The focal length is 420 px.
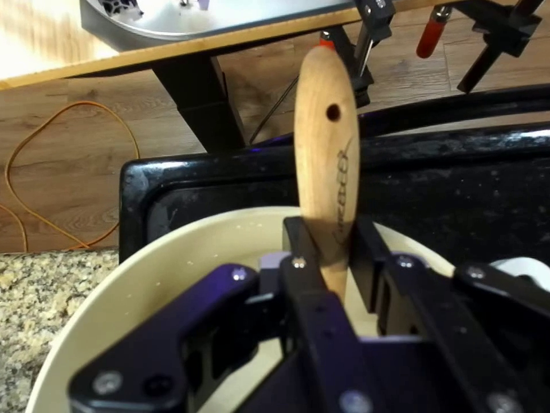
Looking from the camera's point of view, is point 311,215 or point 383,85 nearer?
point 311,215

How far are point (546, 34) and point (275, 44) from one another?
2.691ft

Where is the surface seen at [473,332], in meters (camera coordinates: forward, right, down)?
(0.092, 0.042, 0.027)

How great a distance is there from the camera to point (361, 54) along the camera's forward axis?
1.338 feet

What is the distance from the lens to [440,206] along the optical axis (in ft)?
1.048

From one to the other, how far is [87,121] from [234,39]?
1.135 meters

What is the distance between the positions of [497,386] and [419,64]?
4.548 ft

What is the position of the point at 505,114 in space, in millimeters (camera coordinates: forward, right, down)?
(414, 221, -88)

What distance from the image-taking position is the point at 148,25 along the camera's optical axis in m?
0.379

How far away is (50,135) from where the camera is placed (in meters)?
1.357

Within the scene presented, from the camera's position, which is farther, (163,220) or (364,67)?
(364,67)

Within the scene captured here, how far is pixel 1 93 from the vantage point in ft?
4.594

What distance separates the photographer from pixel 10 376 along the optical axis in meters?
0.365

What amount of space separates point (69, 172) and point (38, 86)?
1.110 ft

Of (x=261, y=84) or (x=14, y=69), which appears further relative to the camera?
(x=261, y=84)

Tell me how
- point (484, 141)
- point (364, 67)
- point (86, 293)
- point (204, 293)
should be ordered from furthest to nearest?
point (364, 67)
point (86, 293)
point (484, 141)
point (204, 293)

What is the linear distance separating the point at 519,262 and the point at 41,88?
5.112ft

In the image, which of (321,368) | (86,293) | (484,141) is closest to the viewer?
(321,368)

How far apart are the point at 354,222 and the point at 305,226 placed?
0.069ft

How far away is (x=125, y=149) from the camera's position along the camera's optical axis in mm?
1331

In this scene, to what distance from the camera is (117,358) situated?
88 millimetres

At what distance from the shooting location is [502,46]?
463 millimetres

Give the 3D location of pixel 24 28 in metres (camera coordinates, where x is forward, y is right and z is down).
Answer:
(0.395, -0.241, -0.171)
